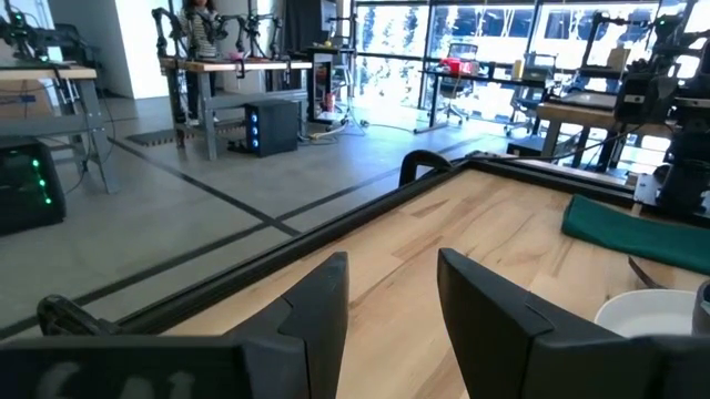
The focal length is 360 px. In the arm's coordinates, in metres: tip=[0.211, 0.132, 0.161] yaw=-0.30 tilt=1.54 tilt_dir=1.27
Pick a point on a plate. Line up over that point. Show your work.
Plate: pixel (645, 311)
Where the gripper would land: below the image
Gap right in the image ≈ 0.287 m
Gap up in the image ≈ 0.195 m
Image right, in the arm's axes = (cos(yaw), sin(yaw)) = (cos(-0.30), sin(-0.30)) = (0.955, -0.296)
Image up, in the arm's axes = (-sin(yaw), cos(yaw)) = (0.296, 0.955)
Move = gap right × image right + gap up × image up = 0.287 × (0.955, -0.296) + 0.195 × (0.296, 0.955) = (0.332, 0.101) m
New position = tip + move = (0.211, 0.132) + (0.332, 0.101) = (0.543, 0.233) m
Distance to move = √(0.332² + 0.101²) = 0.347 m
Lined up to begin with (within 0.02 m)? 0.347 ≥ 0.02, so no
